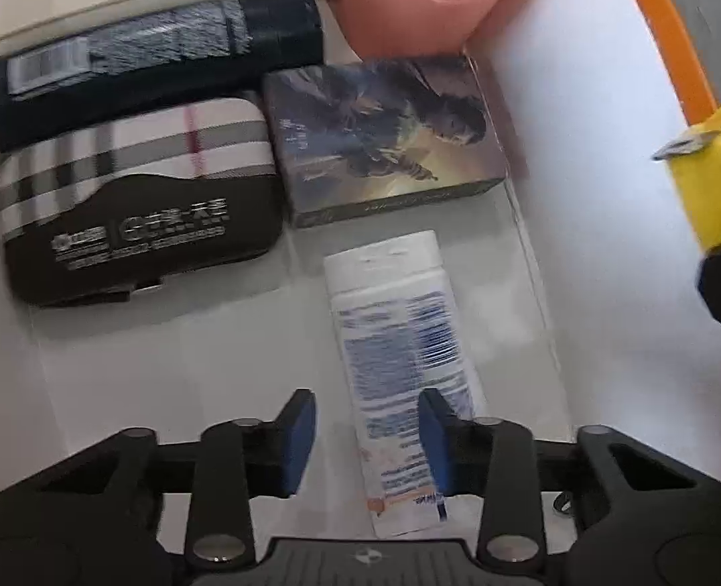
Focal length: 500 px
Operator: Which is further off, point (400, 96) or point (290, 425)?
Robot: point (400, 96)
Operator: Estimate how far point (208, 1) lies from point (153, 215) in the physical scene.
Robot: 3.2 inches
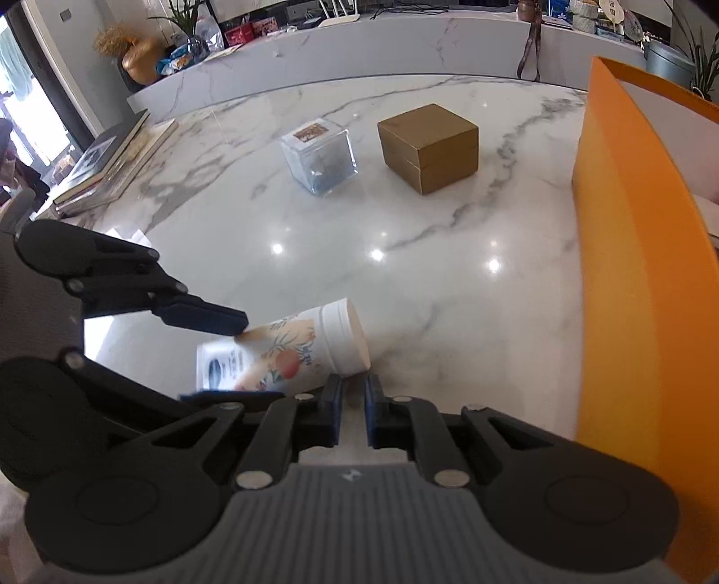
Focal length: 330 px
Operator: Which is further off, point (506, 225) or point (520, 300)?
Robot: point (506, 225)
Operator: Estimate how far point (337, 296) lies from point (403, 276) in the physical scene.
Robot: 1.5 inches
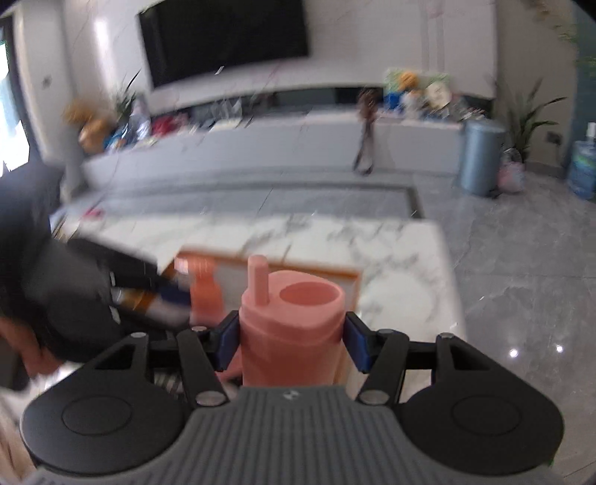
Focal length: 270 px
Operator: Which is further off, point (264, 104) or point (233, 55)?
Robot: point (264, 104)
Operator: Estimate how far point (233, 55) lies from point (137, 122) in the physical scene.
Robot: 36.8 inches
